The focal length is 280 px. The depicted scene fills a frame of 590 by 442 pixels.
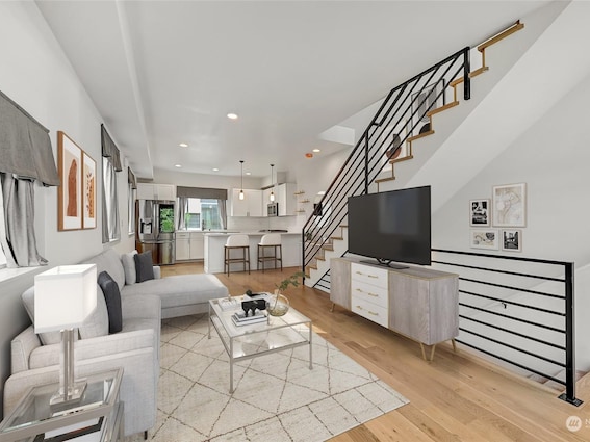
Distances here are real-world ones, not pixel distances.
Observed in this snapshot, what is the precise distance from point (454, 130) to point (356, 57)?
3.81 ft

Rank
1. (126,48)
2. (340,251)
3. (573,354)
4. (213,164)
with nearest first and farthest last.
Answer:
1. (573,354)
2. (126,48)
3. (340,251)
4. (213,164)

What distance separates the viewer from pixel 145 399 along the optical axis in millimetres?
1613

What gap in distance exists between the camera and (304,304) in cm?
424

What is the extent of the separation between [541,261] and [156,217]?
8.37m

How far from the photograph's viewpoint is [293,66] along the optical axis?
277 cm

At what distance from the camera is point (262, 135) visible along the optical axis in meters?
4.94

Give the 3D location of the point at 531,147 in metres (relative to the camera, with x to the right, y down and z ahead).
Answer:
(2.69, -0.84, 3.06)

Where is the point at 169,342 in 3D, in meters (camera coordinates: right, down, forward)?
(-1.30, 1.27, 3.00)

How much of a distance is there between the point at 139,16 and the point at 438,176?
3.23 metres

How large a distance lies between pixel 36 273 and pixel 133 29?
1.90m

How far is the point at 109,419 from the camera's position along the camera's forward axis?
131 centimetres

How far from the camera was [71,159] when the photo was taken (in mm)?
2525

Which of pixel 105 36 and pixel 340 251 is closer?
pixel 105 36

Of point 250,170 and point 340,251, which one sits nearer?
point 340,251

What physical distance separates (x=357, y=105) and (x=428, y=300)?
2549 millimetres

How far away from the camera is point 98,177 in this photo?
3.60m

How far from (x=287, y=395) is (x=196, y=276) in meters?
2.48

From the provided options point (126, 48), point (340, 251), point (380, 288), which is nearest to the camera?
point (126, 48)

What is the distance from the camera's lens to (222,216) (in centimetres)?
925

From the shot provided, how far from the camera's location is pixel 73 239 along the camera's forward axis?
2.66 m

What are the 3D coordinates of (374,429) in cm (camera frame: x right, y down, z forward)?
(49, 128, 170)

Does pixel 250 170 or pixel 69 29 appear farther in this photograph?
pixel 250 170
